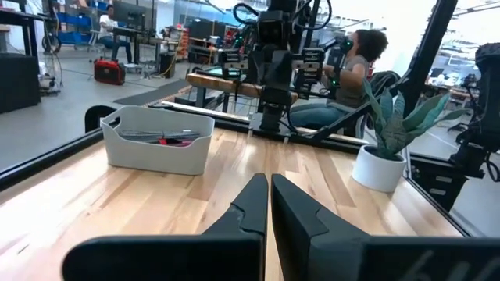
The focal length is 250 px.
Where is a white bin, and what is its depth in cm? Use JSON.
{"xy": [159, 154], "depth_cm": 44.9}
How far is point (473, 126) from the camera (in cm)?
71.7
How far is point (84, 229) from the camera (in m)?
0.32
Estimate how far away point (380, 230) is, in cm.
42.0
